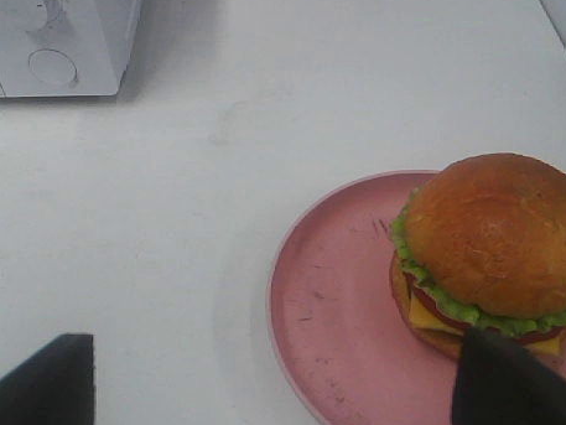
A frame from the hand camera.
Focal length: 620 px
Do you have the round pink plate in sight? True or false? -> true
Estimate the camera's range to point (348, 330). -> 0.385 m or so.
